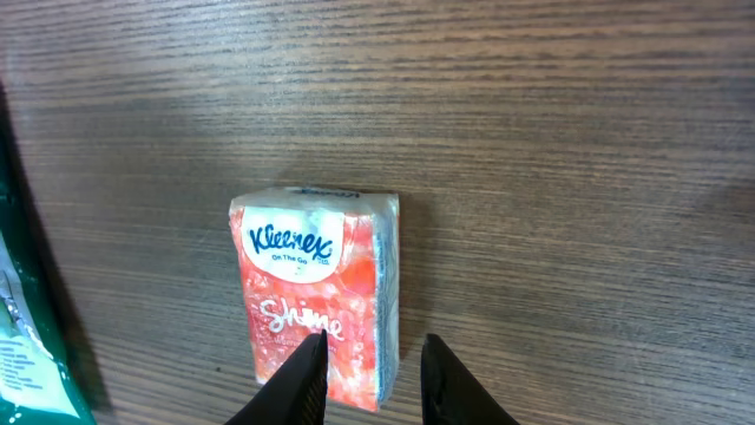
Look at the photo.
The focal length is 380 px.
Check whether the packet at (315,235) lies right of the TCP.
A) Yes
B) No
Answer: B
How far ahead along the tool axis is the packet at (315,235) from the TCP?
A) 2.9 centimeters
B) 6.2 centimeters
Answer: A
